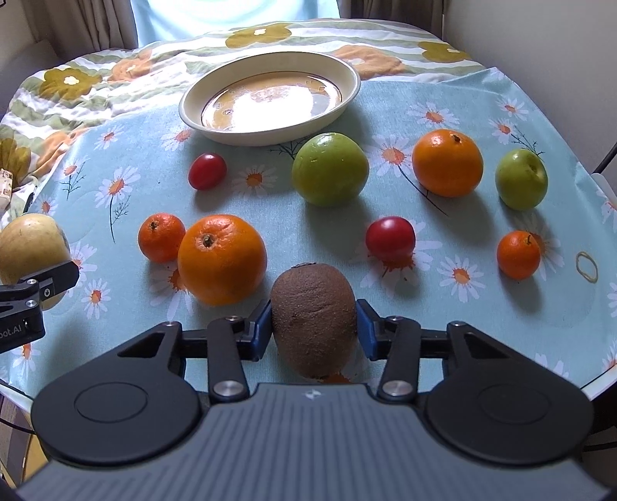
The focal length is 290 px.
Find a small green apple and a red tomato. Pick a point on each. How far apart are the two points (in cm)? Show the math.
Small green apple: at (521, 184), depth ≈ 18.1 cm
Red tomato: at (390, 238), depth ≈ 17.7 cm
Offset in the image plane ≈ 12.5 cm
Depth offset = 18.1 - 17.7 = 0.4 cm
Total distance = sqrt(offset in the image plane^2 + depth offset^2) = sqrt(12.5^2 + 0.4^2) = 12.5 cm
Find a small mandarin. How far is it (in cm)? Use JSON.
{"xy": [519, 254], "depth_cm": 16.1}
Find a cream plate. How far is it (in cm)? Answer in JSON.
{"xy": [270, 131], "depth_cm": 22.6}
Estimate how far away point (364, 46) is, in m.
0.792
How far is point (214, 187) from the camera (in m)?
0.239
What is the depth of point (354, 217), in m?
0.214
